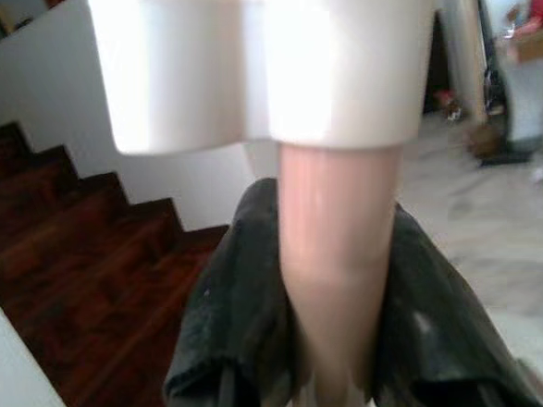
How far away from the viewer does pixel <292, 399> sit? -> 6.5 cm from the camera.
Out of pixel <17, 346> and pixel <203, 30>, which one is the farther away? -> Pixel <17, 346>, by depth.
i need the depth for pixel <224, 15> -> Estimated at 6.1 cm.
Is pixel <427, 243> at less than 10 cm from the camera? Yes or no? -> yes
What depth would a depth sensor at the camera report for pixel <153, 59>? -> Pixel <153, 59> sits about 6.0 cm away.
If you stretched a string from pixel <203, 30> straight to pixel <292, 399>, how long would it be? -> I'd say 6.5 cm.
